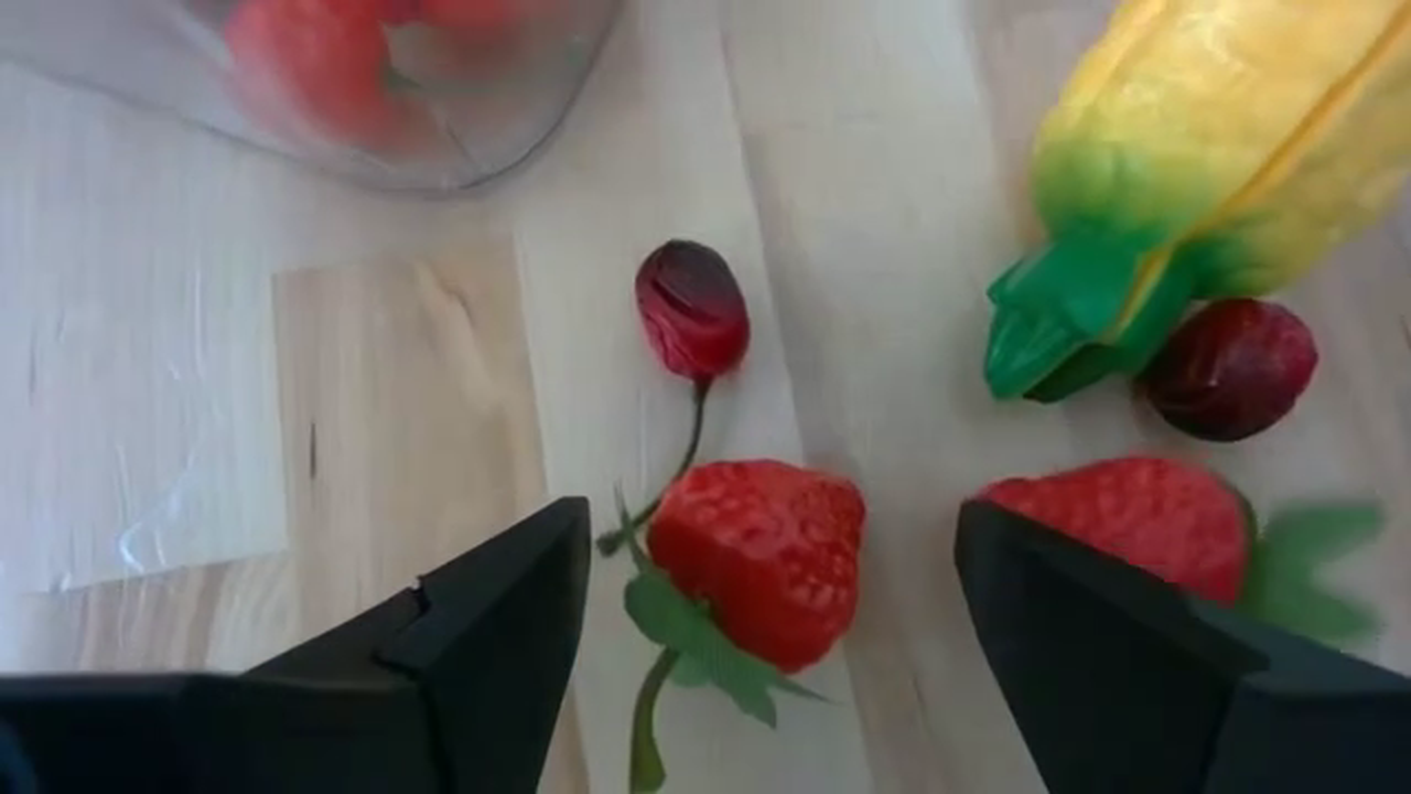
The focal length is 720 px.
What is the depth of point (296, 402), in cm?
12.2
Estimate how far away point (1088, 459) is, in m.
0.122
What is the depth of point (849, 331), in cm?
12.6
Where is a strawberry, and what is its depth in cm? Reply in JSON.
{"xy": [757, 521], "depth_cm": 9.7}
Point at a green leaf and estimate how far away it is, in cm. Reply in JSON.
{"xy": [1315, 532], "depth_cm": 12.1}
